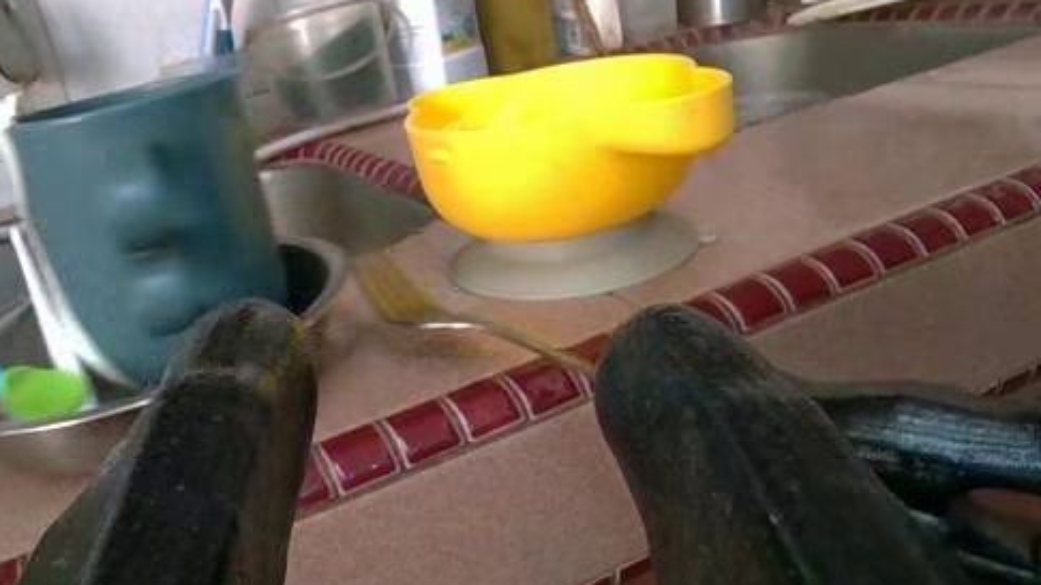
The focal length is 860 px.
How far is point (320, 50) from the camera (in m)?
0.66
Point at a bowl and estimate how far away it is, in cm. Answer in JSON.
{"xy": [553, 153], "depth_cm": 27.9}
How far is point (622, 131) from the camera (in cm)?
26.9
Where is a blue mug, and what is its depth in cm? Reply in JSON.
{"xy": [144, 202], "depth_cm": 25.2}
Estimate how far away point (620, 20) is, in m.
0.80
